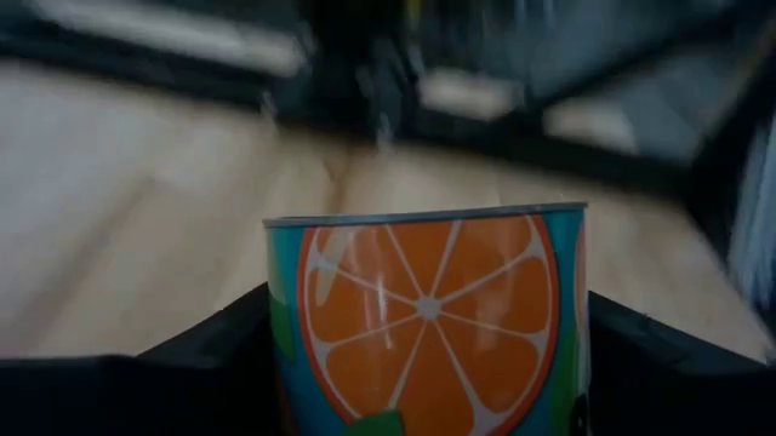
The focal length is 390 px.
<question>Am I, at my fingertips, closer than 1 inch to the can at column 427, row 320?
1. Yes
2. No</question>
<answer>2.</answer>
